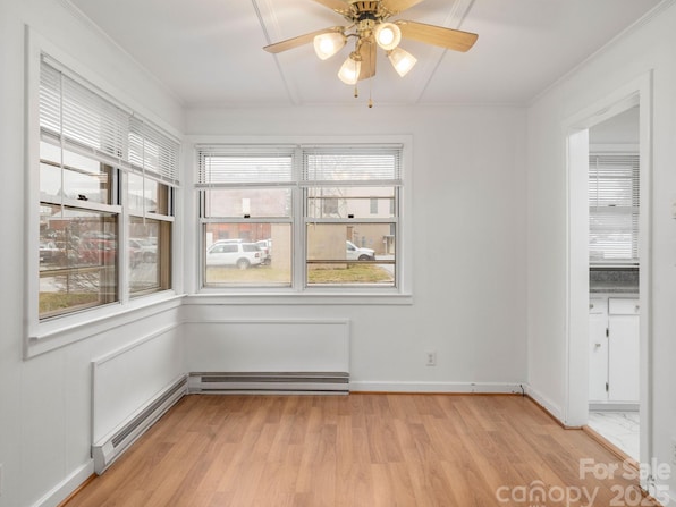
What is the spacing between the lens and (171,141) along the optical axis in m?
3.64

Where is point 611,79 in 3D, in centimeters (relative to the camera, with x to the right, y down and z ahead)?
(168, -106, 267)

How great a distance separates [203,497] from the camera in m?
2.26

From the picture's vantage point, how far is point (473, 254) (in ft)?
12.6

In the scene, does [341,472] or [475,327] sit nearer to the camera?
[341,472]

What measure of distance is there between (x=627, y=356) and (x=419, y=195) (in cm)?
212

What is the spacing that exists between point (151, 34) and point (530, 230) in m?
3.22

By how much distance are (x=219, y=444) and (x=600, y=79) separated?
3.42 metres

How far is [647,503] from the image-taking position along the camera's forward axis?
226cm

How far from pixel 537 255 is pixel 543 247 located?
134 mm

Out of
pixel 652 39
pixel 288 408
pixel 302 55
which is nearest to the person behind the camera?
pixel 652 39

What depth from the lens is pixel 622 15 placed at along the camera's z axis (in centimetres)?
232

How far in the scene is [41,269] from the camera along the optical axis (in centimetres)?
213

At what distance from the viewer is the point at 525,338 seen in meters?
3.84

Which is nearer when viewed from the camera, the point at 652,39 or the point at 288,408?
the point at 652,39

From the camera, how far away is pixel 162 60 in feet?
9.51

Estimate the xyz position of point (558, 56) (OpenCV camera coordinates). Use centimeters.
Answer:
(143, -128, 283)

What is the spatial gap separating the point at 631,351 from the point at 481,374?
1.17 m

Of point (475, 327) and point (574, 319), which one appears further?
point (475, 327)

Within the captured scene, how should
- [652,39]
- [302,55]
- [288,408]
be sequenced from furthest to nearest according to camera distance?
[288,408] → [302,55] → [652,39]

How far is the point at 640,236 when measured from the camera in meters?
2.40

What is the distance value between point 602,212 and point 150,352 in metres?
4.22

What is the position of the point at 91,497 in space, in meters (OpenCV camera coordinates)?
(-1.29, 1.28, 2.25)
